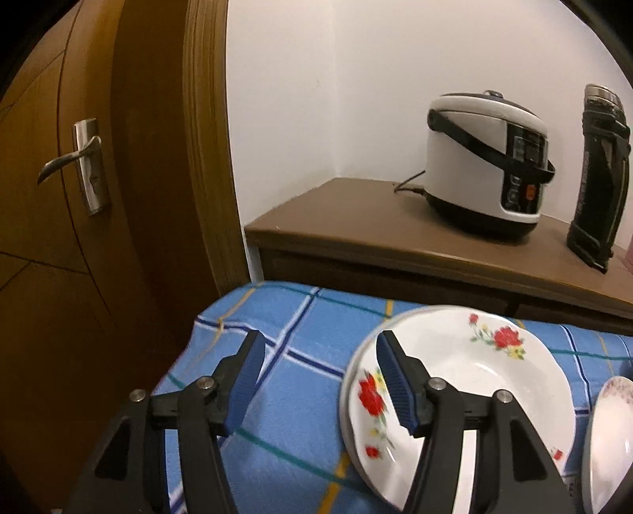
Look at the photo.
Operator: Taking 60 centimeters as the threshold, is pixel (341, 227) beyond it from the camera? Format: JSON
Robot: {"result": false}
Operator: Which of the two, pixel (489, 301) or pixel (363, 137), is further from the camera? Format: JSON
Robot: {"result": "pixel (363, 137)"}
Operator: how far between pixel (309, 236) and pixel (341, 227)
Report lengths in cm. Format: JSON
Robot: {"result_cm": 4.5}
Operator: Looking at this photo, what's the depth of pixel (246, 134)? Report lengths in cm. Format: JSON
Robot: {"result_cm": 27.6}
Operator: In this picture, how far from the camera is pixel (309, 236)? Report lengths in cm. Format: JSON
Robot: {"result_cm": 29.8}
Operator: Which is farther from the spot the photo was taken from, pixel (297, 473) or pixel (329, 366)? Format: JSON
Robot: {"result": "pixel (329, 366)"}
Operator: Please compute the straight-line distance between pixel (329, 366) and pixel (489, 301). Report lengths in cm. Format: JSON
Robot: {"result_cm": 21.3}
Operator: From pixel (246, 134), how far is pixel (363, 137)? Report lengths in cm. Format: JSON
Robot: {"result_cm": 39.2}
